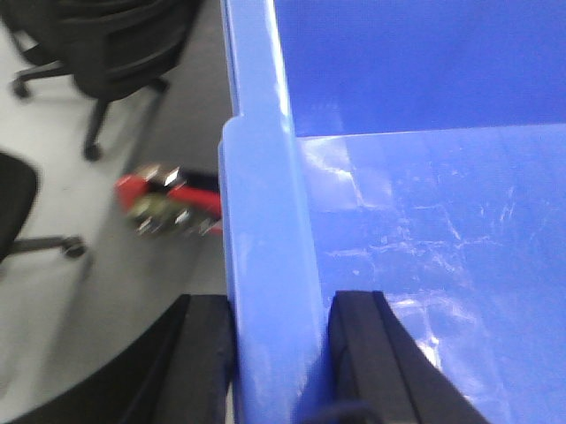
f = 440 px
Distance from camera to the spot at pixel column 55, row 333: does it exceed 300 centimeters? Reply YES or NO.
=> NO
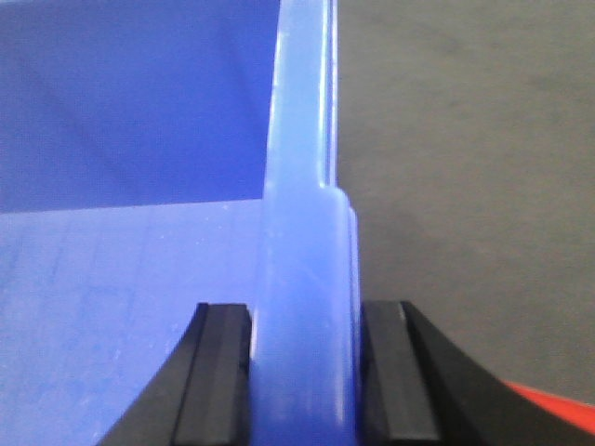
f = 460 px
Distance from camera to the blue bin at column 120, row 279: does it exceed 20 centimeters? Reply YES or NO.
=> YES
